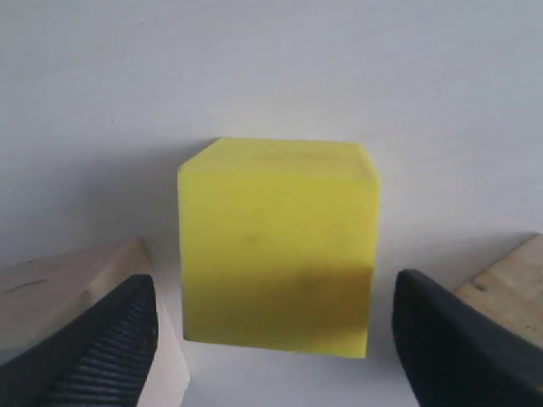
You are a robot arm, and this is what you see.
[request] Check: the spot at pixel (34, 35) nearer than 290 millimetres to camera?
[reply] Yep
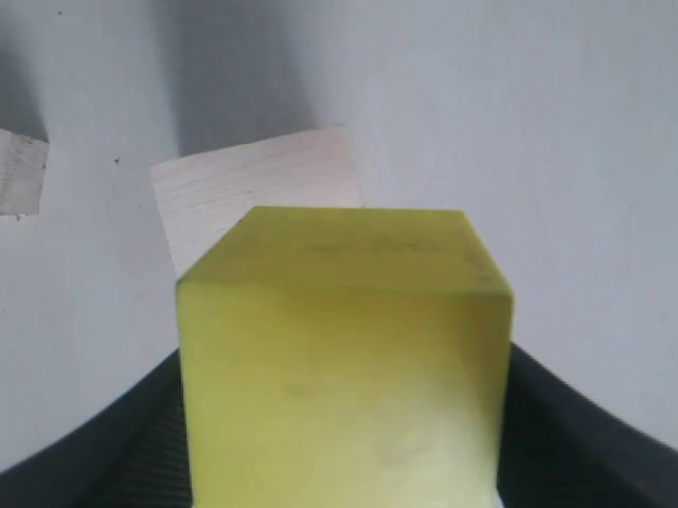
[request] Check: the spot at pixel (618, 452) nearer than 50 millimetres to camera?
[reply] Nope
